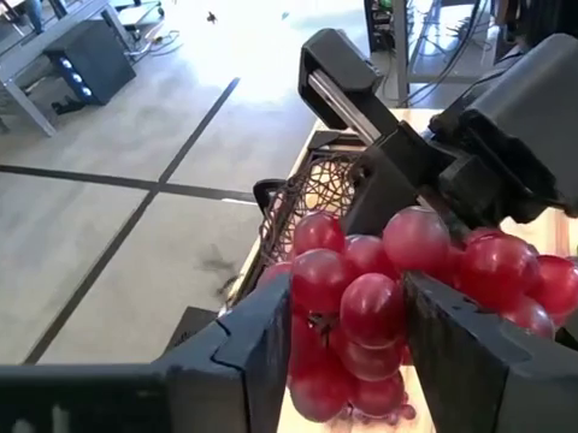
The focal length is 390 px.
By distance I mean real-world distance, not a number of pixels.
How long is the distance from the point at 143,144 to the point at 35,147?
3.266 ft

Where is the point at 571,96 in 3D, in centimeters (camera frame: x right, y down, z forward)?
(8.9, -3.8, 11.8)

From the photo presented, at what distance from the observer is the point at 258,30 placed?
3459 mm

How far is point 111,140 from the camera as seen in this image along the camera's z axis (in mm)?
2846

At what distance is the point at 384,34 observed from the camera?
2530 mm

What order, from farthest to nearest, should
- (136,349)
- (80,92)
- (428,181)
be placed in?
1. (80,92)
2. (136,349)
3. (428,181)

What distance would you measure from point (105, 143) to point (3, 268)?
1055 mm

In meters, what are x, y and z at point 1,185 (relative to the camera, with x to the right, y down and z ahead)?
(-1.997, -0.213, 2.796)

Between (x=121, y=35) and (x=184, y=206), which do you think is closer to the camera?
(x=184, y=206)

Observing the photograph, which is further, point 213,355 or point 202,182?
point 202,182

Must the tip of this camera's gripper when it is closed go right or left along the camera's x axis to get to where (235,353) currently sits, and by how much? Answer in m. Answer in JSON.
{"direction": "left", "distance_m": 0.024}

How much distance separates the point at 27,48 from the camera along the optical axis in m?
2.913

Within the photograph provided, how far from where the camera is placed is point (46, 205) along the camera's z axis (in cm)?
251.8

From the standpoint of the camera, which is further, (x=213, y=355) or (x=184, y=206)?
(x=184, y=206)

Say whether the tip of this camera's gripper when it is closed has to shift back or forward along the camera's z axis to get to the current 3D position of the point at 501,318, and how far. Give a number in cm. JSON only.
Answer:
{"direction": "back", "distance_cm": 3.6}

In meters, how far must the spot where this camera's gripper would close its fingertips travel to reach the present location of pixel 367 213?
0.069

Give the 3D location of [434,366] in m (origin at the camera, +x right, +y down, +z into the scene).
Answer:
(0.031, 0.032, 0.081)

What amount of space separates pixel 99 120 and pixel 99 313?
1.808m

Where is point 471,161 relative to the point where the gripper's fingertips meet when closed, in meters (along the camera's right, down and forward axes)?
(0.062, -0.043, 0.053)

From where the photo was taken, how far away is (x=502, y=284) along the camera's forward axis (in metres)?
0.111

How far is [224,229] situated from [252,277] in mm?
1311

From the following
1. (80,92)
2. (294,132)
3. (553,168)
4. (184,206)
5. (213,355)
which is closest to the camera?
(213,355)

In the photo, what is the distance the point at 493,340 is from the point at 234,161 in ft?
7.627

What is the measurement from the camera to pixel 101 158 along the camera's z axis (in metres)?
2.721

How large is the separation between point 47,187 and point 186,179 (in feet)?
3.405

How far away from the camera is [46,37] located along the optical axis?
9.882 feet

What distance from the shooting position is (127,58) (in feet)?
11.159
